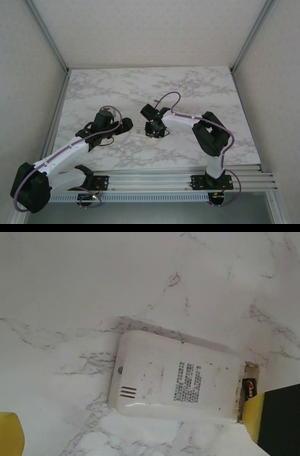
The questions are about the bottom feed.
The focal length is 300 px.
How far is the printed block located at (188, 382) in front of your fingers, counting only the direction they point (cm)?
9.2
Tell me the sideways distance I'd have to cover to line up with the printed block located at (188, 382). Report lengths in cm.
1.0 right
